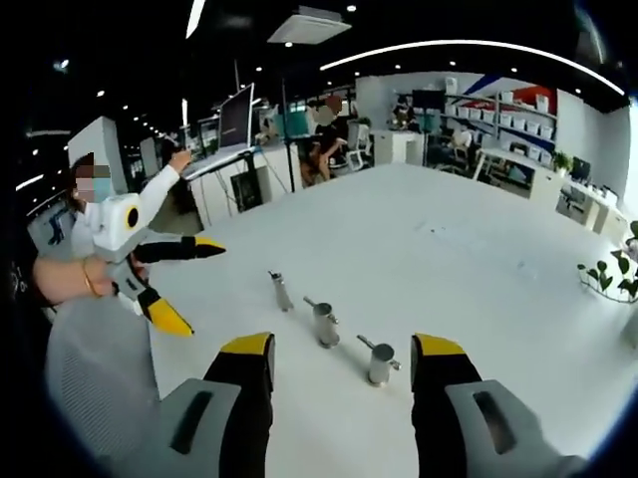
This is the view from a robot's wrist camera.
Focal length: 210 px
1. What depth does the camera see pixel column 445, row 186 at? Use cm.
approximately 70.8 centimeters
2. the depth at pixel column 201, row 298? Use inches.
approximately 12.5 inches
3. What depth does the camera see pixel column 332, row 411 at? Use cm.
approximately 16.6 centimeters
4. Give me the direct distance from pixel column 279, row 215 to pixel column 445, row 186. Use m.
approximately 0.611 meters
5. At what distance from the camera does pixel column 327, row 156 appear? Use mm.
approximately 2195 millimeters
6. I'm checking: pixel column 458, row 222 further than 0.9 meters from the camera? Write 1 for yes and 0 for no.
0
